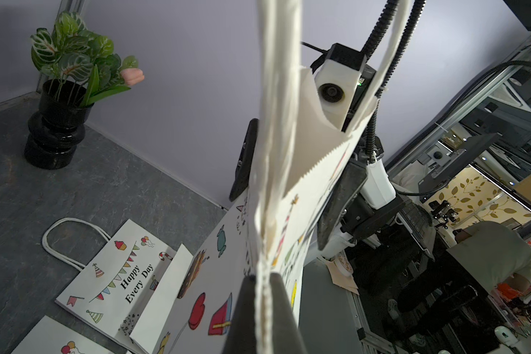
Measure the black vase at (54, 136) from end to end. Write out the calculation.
Real size ≈ 19.5 cm
Opposite edges: (46, 169), (68, 81)
Size in the image = √((68 - 46)² + (169 - 81)²) = 91 px
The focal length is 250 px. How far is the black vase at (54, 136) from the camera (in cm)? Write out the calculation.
Distance = focal length × real size / size in the image = 250 × 19.5 / 91 = 53.6 cm
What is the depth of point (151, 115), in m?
0.740
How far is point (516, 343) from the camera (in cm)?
74.8
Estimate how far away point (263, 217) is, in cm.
8.9
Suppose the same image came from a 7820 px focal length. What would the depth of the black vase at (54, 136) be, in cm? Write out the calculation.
Distance = focal length × real size / size in the image = 7820 × 19.5 / 91 = 1675.7 cm
